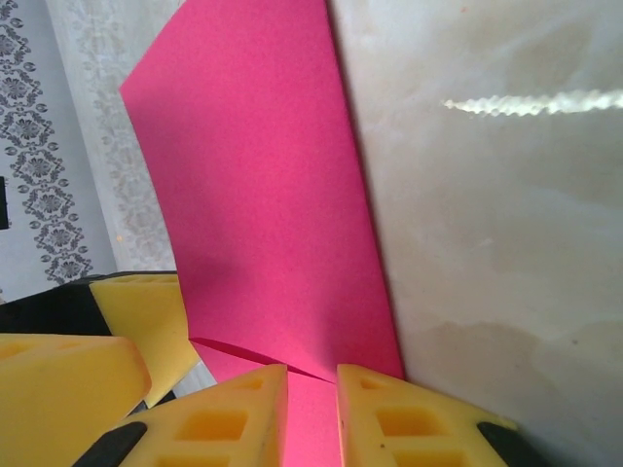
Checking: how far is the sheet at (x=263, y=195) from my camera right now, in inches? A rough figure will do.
4 in
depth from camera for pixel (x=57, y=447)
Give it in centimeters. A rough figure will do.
8 cm
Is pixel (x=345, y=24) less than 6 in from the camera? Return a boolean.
true
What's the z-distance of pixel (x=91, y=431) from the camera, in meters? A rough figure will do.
0.08 m
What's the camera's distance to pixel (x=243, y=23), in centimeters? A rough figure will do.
9 cm
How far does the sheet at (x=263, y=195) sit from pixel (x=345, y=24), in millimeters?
45 mm
